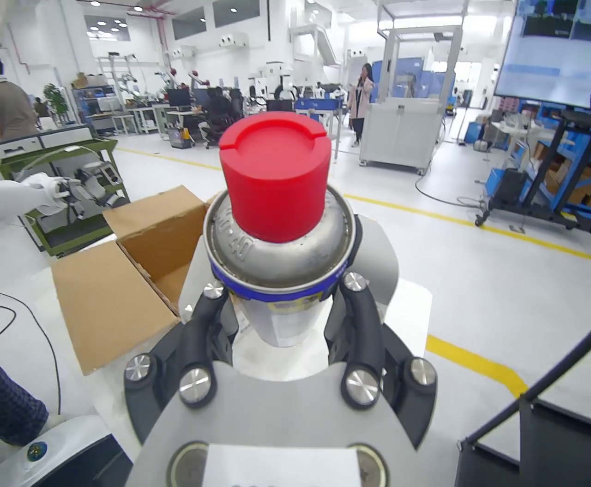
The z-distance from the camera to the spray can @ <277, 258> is 0.3 ft.
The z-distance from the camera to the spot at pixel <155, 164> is 11.9 ft.
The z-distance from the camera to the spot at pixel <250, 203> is 0.2 ft.
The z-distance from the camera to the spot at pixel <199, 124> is 14.2 ft.
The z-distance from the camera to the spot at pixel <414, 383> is 0.2 ft.
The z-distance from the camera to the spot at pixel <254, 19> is 17.1 ft.
